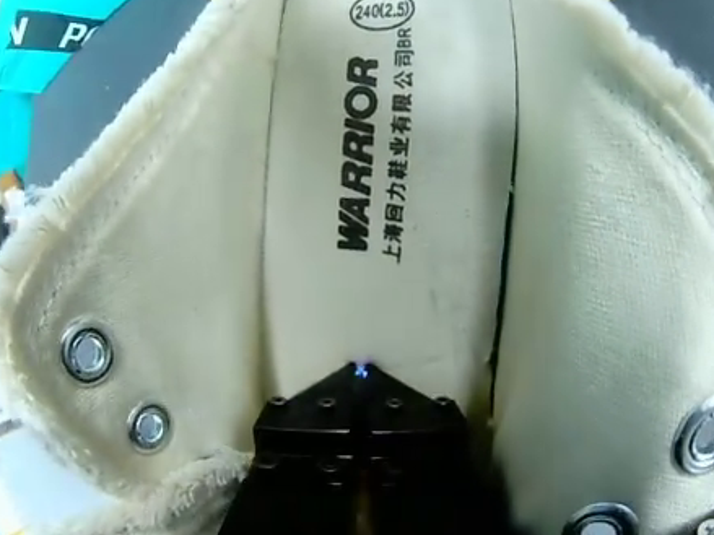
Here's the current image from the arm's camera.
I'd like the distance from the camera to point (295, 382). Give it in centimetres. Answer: Approximately 10.1 centimetres.
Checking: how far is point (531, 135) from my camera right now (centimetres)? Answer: Approximately 5.9 centimetres.
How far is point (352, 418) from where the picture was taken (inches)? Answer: Approximately 3.0 inches.
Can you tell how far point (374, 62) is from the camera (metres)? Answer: Approximately 0.073 metres.
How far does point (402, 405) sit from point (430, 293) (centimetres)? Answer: Approximately 2.9 centimetres.
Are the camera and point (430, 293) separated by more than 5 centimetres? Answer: Yes.
